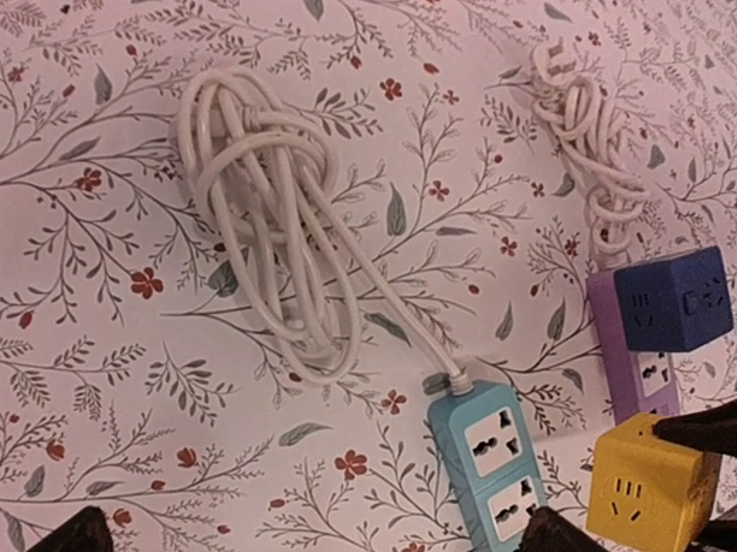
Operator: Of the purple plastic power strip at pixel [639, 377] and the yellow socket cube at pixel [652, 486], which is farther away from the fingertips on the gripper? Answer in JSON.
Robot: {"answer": "purple plastic power strip"}
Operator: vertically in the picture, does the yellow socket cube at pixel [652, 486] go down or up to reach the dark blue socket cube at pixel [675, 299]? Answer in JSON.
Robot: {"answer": "up"}
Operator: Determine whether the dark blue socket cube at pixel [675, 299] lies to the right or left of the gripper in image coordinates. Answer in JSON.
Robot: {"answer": "right"}
